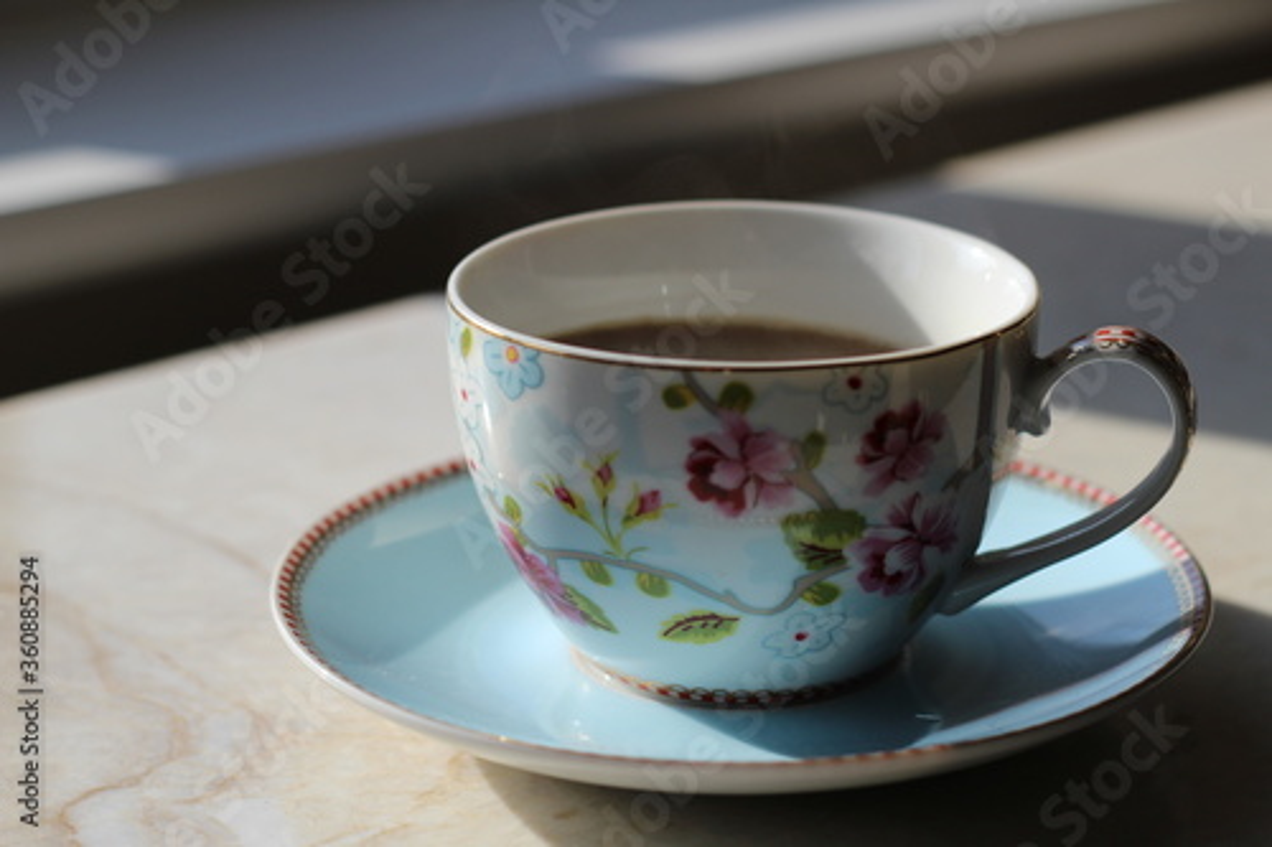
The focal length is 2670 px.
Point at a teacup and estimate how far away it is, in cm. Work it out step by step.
Pixel: (764, 436)
Edges: (464, 426), (1186, 446)
Size in the image = sqrt((1186 - 464)**2 + (446 - 426)**2) = 722 px
Physical size ~ 11.4 cm
Depth = focal length * physical size / size in the image = 2670 * 11.4 / 722 = 42.2 cm
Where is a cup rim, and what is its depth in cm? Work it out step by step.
Pixel: (731, 362)
Edges: (446, 286), (1036, 286)
Size in the image = 1036 - 446 = 590 px
Physical size ~ 9.5 cm
Depth = focal length * physical size / size in the image = 2670 * 9.5 / 590 = 43.0 cm
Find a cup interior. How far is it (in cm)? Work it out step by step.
Pixel: (744, 273)
Edges: (454, 273), (1034, 283)
Size in the image = sqrt((1034 - 454)**2 + (283 - 273)**2) = 580 px
Physical size ~ 10.3 cm
Depth = focal length * physical size / size in the image = 2670 * 10.3 / 580 = 47.4 cm
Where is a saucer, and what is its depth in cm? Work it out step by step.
Pixel: (550, 716)
Edges: (283, 632), (1176, 662)
Size in the image = sqrt((1176 - 283)**2 + (662 - 632)**2) = 894 px
Physical size ~ 14.6 cm
Depth = focal length * physical size / size in the image = 2670 * 14.6 / 894 = 43.6 cm
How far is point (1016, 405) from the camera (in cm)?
42.7
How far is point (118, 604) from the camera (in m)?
0.483
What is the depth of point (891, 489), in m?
0.412
